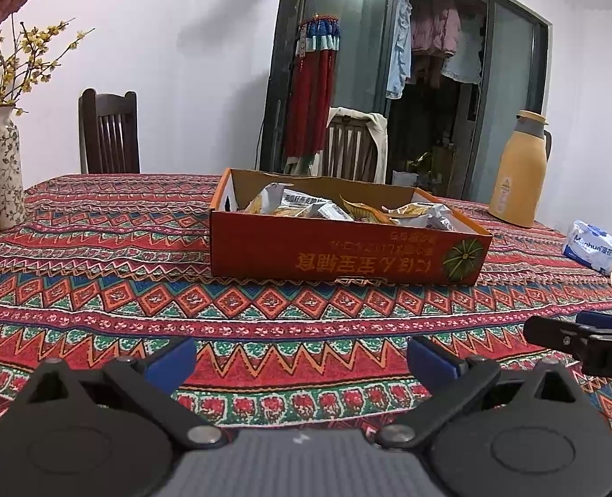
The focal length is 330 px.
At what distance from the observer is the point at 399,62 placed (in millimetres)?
2353

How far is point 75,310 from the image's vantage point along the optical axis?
0.235m

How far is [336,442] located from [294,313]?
23.3 centimetres

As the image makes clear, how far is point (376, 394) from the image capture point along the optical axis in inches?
8.24

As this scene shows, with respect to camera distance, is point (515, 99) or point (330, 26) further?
point (515, 99)

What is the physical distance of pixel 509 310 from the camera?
13.23 inches

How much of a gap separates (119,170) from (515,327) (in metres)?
1.179

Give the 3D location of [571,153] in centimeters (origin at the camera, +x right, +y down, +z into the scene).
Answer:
(229.3, -84.2, 208.6)

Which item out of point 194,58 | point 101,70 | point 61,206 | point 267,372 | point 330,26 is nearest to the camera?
point 267,372

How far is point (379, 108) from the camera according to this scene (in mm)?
2084

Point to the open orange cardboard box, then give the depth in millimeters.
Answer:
(343, 256), 337 millimeters

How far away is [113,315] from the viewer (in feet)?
0.795

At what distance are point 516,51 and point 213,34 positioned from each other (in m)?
2.381

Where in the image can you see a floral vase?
(5, 170)

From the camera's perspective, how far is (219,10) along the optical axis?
156.3 centimetres

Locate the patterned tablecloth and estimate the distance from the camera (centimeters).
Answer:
(130, 280), 29.6 centimeters

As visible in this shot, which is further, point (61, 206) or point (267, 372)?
point (61, 206)

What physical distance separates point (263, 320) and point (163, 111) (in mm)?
1707

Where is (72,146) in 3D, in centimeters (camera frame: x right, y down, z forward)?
(-64.3, -28.9, 71.8)

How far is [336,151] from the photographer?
69.00 inches
